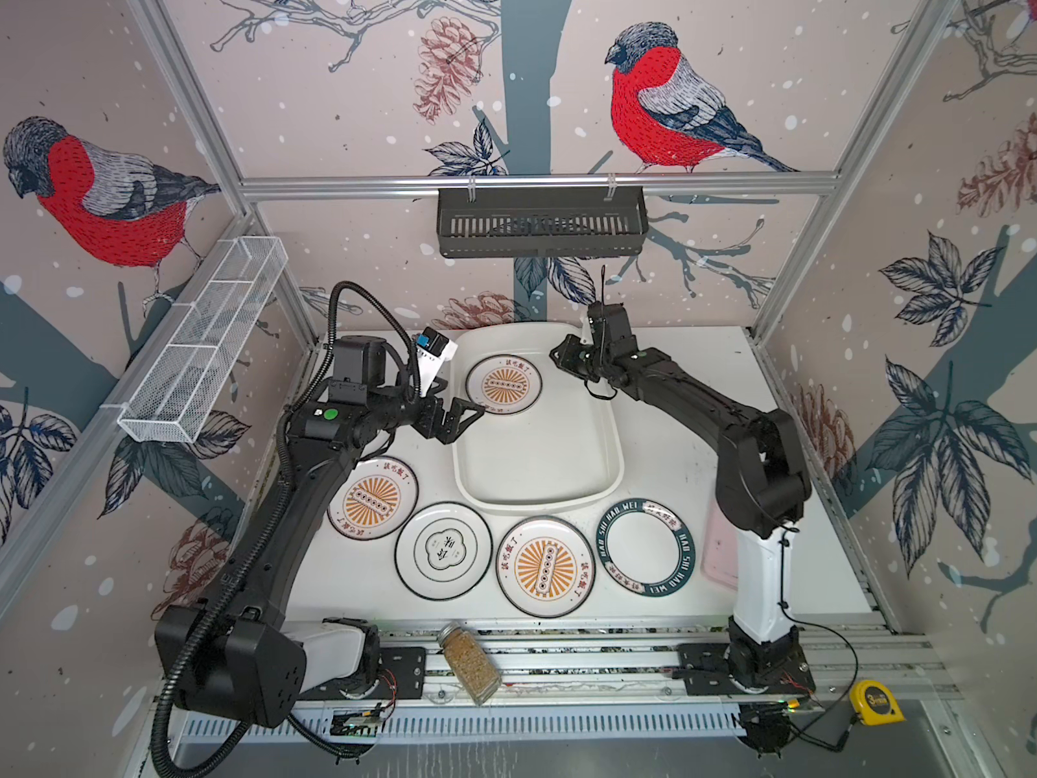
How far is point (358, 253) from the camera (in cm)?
108.9
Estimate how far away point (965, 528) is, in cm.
69.3
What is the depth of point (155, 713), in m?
0.346
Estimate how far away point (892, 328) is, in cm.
80.7
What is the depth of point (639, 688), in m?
0.737
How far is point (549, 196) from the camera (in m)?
0.943
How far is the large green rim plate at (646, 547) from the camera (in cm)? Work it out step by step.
Real size ~ 17.9 cm
Endpoints: (597, 547), (695, 547)
Apparent size = 695 - 597 = 98 px
Focal length ~ 470 px
Distance = focal length * real size / apparent size = 470 * 17.9 / 98 = 85.8 cm
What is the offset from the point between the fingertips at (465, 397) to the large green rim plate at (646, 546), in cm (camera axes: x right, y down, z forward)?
32.5, 28.2, 11.4
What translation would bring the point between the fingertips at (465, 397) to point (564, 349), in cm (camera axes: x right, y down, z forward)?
17.2, -8.2, 10.8
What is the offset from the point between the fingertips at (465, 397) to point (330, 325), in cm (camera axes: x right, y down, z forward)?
-14.8, -9.7, -17.7
